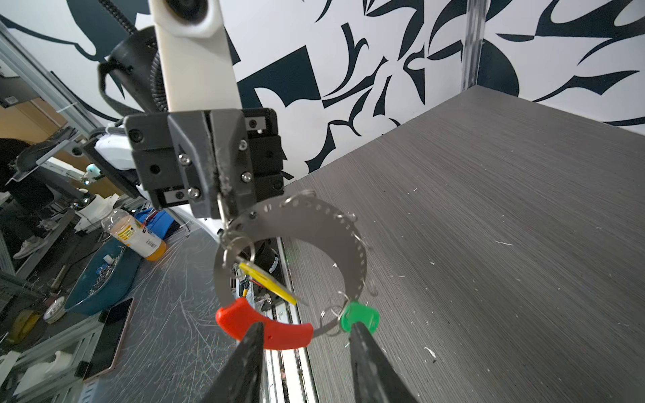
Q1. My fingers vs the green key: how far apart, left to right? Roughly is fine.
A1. right 4 cm

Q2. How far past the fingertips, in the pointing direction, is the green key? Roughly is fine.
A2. approximately 5 cm

